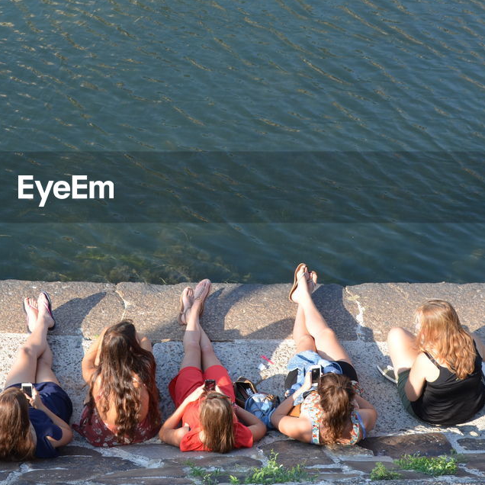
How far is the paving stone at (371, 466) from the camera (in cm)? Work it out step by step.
Opposite edges: (343, 463), (392, 465)
True span ~ 30.7 cm
Span in the image = sqrt((392 - 343)**2 + (465 - 463)**2) = 49 px
Focal length ~ 850 px
Distance = focal length * true span / span in the image = 850 * 30.7 / 49 = 532.6 cm
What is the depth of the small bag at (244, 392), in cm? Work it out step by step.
Opposite edges: (250, 380), (235, 402)
True span ~ 18.9 cm
Span in the image = sqrt((250 - 235)**2 + (402 - 380)**2) = 27 px
Distance = focal length * true span / span in the image = 850 * 18.9 / 27 = 595.0 cm
